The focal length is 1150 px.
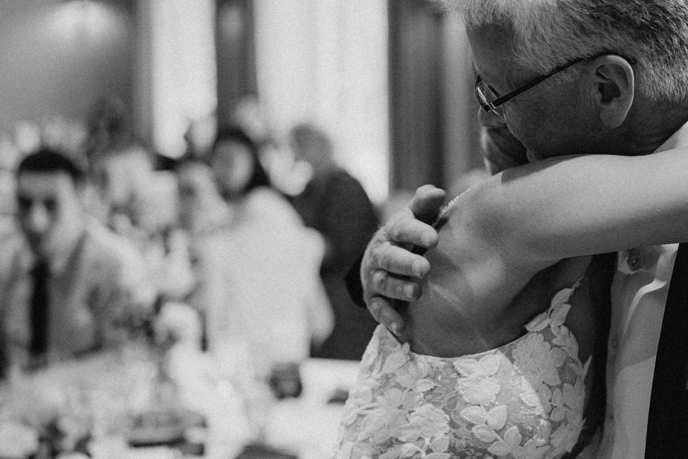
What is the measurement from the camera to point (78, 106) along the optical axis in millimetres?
12892

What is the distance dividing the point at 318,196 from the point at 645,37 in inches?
196

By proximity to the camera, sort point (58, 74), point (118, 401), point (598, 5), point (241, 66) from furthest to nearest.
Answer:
1. point (58, 74)
2. point (241, 66)
3. point (118, 401)
4. point (598, 5)

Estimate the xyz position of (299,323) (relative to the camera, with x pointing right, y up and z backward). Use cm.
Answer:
(-17, -37, -449)

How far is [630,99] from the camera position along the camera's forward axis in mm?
1110

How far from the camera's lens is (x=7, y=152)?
8.98 metres

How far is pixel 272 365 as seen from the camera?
3.23 meters

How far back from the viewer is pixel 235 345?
11.5ft

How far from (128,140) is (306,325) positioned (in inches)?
175

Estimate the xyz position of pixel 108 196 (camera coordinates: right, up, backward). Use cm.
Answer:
(-153, 21, -764)

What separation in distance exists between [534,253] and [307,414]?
6.91 feet

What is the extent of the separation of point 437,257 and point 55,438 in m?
1.45

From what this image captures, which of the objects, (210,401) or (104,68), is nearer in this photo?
(210,401)

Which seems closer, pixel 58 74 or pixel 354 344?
pixel 354 344

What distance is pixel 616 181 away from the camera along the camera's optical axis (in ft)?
3.50

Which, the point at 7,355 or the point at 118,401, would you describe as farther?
the point at 7,355

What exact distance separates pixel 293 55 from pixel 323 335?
5480 millimetres

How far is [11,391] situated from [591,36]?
6.17 ft

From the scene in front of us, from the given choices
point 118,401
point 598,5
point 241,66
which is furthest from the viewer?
point 241,66

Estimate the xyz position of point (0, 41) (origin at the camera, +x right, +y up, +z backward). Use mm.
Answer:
(-3636, 1991, -12578)

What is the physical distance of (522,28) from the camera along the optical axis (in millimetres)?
1121

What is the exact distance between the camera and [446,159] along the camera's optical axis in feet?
23.5

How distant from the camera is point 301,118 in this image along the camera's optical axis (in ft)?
30.9
